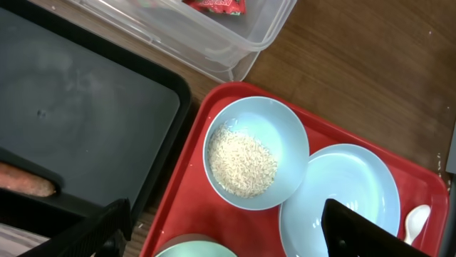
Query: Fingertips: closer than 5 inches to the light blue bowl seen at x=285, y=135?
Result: nope
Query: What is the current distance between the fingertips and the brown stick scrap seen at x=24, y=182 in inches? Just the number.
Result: 9.0
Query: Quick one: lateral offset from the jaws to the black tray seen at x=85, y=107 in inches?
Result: 6.0 to the left
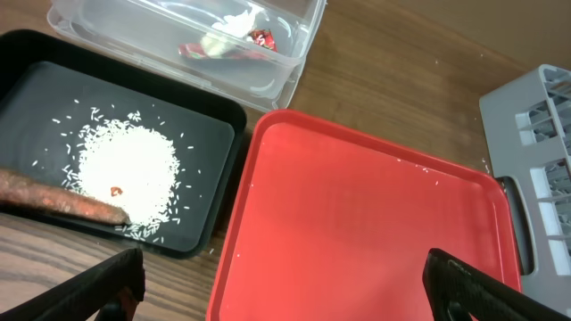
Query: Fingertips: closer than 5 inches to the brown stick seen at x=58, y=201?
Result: nope
